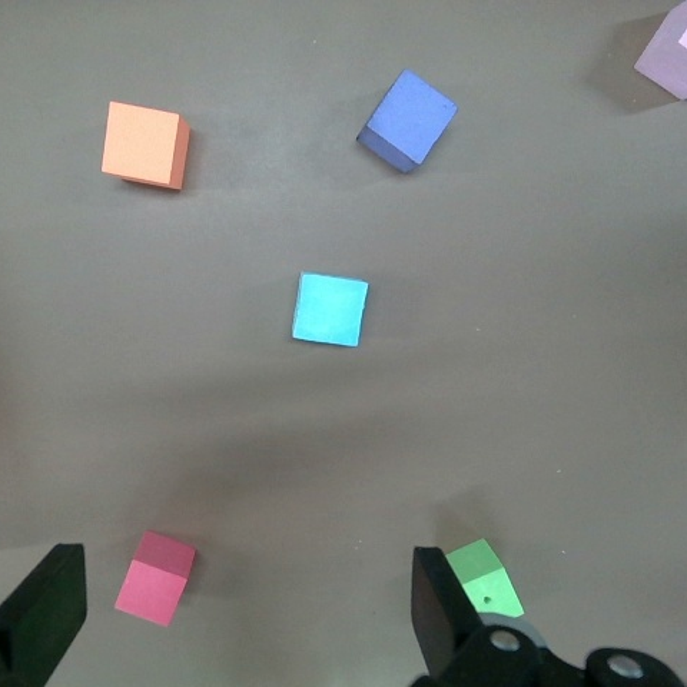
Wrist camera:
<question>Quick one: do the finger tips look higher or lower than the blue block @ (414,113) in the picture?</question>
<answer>lower</answer>
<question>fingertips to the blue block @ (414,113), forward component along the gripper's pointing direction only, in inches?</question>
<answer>13.1</answer>
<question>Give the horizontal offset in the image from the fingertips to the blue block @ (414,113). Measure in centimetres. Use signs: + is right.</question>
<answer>12.0</answer>
